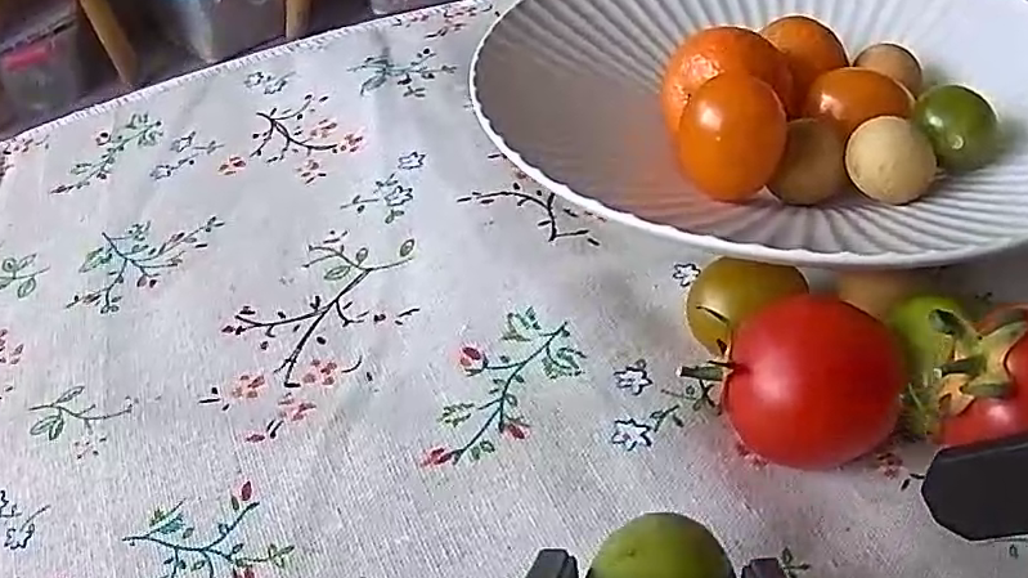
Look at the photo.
> Pretend the robot grabs the white plate @ (568, 71) and brings it to the red tomato @ (811, 397). Does the gripper carry it left or right in the frame?
right
> Is the measured width of the red tomato @ (811, 397) above 89 millimetres?
no
> Would you say the red tomato @ (811, 397) is farther from the viewer than the white plate @ (568, 71), or closer to the viewer?
closer
> which way does the white plate @ (568, 71) move in the image to get to the red tomato @ (811, 397), up or down?
down
